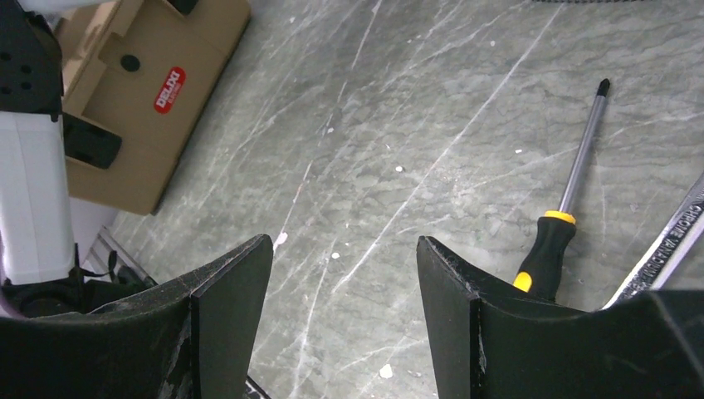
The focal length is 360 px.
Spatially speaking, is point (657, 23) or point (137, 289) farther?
point (137, 289)

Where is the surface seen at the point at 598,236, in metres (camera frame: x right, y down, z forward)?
(0.139, 0.022, 0.207)

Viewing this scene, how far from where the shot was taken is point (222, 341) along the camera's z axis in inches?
3.85

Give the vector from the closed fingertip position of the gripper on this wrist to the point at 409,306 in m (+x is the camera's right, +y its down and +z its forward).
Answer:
(0.043, 0.060, 0.113)

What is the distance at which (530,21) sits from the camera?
0.29 m

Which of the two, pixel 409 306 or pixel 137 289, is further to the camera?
pixel 137 289

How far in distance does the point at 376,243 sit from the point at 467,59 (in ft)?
0.58

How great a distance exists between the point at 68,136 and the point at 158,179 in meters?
0.14

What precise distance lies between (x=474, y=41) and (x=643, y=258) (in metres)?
0.22

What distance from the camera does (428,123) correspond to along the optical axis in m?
0.31

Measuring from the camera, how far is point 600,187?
21.5 centimetres

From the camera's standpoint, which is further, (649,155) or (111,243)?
(111,243)

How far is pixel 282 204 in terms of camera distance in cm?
39.6

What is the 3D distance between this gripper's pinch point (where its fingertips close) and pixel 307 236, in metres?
0.21

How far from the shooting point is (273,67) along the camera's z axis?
524 mm

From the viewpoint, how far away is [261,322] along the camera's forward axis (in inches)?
13.78

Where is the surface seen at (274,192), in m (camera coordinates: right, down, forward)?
(-0.097, -0.006, 0.414)

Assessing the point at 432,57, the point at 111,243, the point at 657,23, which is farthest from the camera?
the point at 111,243

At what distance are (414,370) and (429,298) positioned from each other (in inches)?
5.77

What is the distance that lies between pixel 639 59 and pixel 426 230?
0.18m

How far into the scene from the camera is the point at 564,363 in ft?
0.16

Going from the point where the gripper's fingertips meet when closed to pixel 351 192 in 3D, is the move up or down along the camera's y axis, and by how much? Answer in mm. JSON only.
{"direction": "up", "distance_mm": 24}

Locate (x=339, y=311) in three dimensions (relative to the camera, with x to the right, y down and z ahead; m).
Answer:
(-0.016, 0.094, 0.299)

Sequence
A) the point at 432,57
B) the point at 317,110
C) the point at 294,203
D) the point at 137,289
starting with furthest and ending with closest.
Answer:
the point at 137,289 → the point at 317,110 → the point at 294,203 → the point at 432,57

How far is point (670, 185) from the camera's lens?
195mm

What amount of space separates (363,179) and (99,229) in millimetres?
658

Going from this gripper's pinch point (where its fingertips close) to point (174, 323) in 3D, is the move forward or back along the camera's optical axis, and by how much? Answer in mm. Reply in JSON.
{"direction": "back", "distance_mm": 77}
